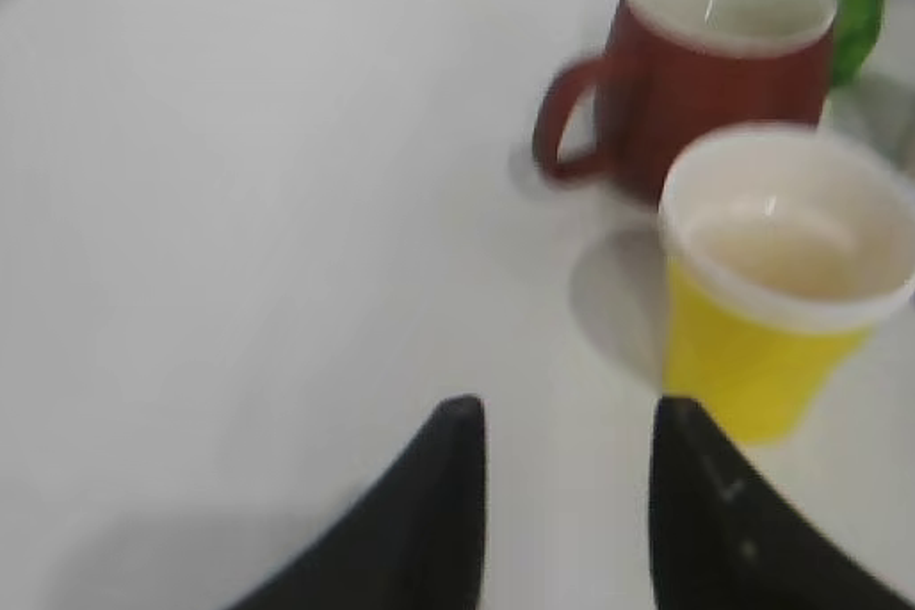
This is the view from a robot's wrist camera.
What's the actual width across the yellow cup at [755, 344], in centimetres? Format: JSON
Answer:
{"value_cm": 6.6}
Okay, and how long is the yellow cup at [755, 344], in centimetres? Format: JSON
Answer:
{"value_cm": 9.3}
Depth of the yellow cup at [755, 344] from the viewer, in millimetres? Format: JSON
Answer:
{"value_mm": 233}
